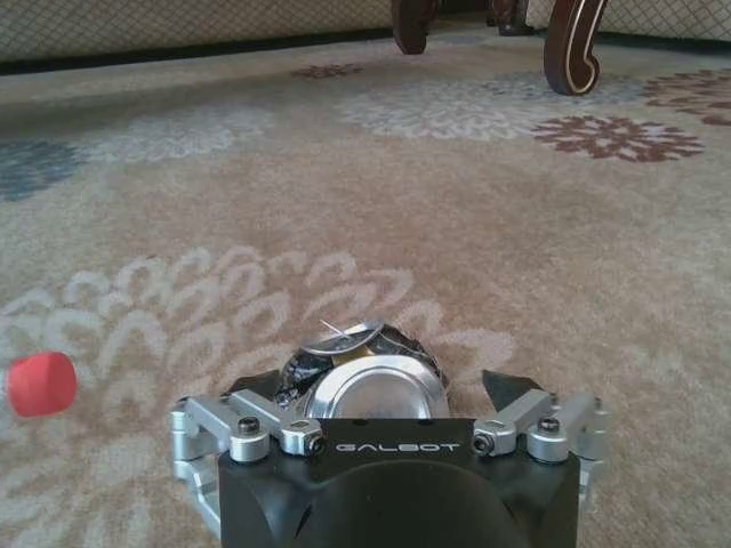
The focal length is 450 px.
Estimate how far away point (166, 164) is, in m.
0.614
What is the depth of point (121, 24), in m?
1.442
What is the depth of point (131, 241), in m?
0.432
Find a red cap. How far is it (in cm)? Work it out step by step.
Location: (42, 385)
Edge pixels: (33, 355), (43, 416)
Apparent size = √((43 − 33)² + (416 − 355)²) = 62 px
Real size ≈ 3.1 cm
Depth = focal length × real size / apparent size = 450 × 3.1 / 62 = 22.5 cm
